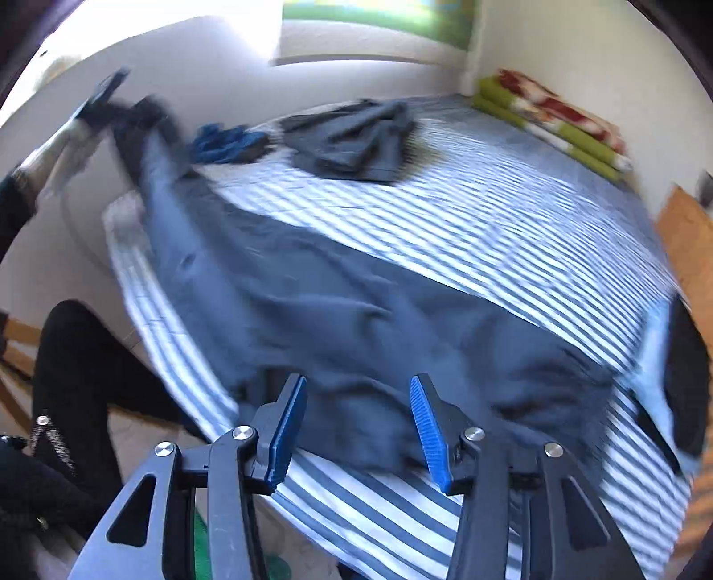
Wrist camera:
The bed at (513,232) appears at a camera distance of 0.391 m.
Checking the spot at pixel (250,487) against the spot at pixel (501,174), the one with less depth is the spot at pixel (250,487).
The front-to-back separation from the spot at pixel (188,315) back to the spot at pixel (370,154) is 0.190 m.
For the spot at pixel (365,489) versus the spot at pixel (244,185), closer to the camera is the spot at pixel (365,489).
